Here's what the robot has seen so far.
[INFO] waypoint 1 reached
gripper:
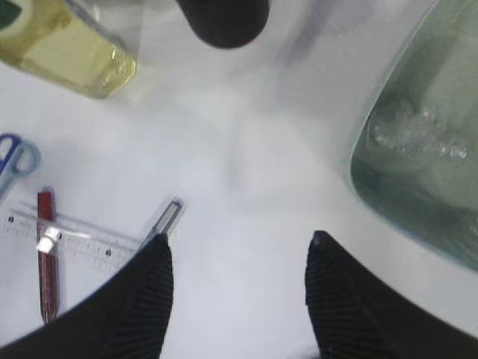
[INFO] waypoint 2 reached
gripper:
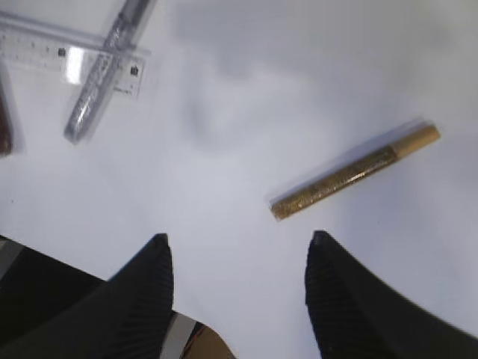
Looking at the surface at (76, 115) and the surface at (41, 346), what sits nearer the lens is the surface at (41, 346).
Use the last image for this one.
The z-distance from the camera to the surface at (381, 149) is 26.2 centimeters.
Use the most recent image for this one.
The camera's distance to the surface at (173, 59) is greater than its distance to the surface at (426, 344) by 19.8 centimeters.
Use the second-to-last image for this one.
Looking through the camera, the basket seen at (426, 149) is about 32.9 centimeters away.
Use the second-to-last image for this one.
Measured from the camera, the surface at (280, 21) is 34.9 centimeters away.
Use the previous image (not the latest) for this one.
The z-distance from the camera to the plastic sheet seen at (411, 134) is 33.0 centimeters.
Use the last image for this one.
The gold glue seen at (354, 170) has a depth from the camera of 26.4 centimeters.
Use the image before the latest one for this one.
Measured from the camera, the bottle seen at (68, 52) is 27.0 centimeters away.
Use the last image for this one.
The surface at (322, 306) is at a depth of 10.1 centimeters.
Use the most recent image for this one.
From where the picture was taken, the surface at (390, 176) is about 27.3 centimeters away.
